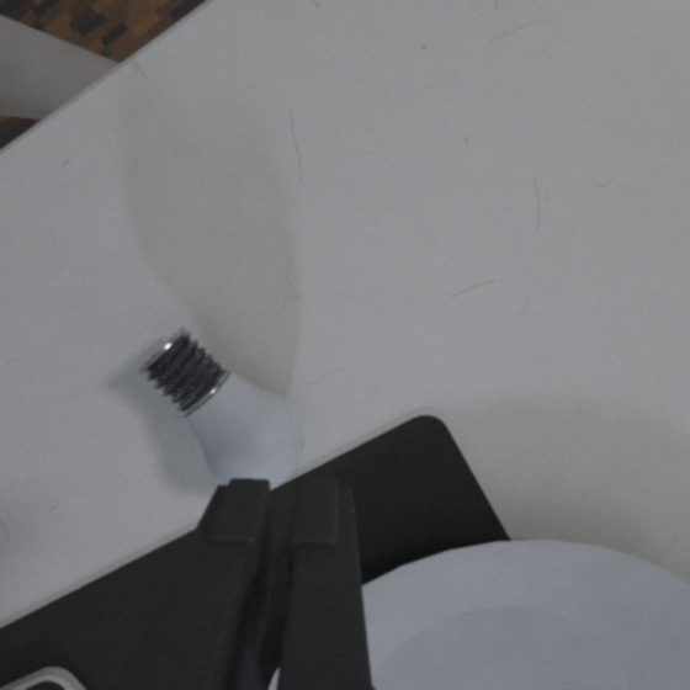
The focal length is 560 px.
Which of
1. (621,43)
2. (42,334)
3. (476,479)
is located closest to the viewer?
(621,43)

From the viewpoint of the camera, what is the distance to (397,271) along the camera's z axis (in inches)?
9.17

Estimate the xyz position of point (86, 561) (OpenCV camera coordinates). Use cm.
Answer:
(-12.7, 10.6, 27.7)

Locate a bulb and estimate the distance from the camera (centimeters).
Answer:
(227, 413), 21.4 centimeters

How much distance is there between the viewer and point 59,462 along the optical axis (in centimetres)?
25.8

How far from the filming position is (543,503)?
27.2 centimetres

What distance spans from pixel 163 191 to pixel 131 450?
11.7 centimetres

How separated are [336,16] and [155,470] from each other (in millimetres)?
203

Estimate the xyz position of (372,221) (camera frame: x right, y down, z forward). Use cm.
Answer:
(1.1, -5.0, 22.6)

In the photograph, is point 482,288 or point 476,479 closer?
point 482,288

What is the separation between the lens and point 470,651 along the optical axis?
0.964 feet

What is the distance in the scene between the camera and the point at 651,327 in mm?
243

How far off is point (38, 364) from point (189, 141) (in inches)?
4.55

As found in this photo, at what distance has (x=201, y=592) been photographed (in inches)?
2.70

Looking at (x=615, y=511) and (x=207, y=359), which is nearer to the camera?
(x=207, y=359)

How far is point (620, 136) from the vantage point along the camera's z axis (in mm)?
217

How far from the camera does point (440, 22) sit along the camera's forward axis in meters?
0.203

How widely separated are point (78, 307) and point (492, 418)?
0.609 ft
